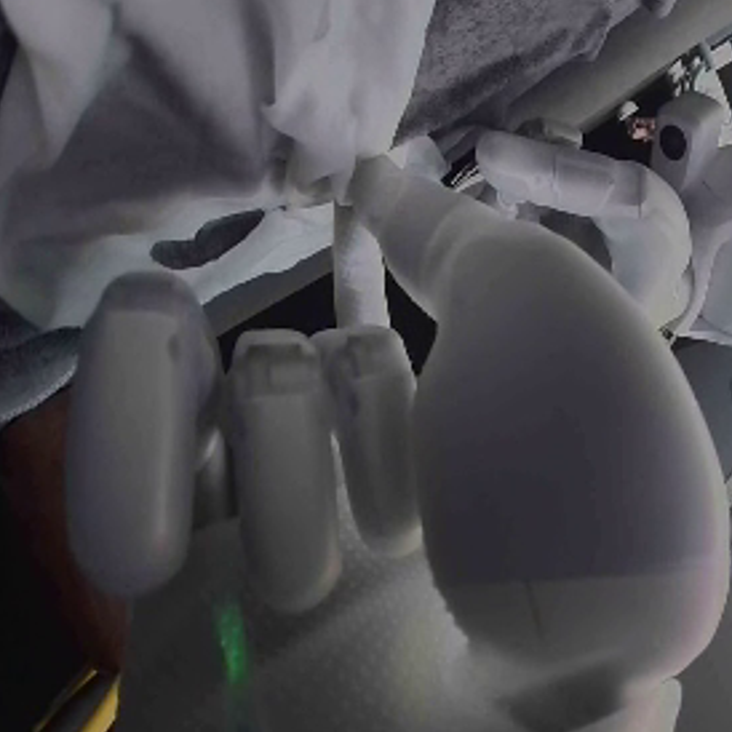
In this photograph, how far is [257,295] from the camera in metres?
0.339

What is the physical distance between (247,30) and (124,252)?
0.243 feet

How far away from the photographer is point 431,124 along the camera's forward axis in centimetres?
14.3

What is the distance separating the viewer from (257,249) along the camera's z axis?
0.162 meters

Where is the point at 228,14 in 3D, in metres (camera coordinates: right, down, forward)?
(-0.027, -0.049, 0.050)

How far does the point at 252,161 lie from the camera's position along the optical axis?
101mm

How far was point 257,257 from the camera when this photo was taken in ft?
0.554

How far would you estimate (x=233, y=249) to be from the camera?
0.143 m

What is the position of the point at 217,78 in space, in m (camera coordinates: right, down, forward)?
(-0.033, -0.046, 0.063)

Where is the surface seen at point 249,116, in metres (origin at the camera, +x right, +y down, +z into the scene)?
(-0.031, -0.049, 0.081)

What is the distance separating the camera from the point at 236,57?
0.061 meters

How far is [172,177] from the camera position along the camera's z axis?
0.283 ft

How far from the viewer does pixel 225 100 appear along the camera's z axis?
0.230 ft
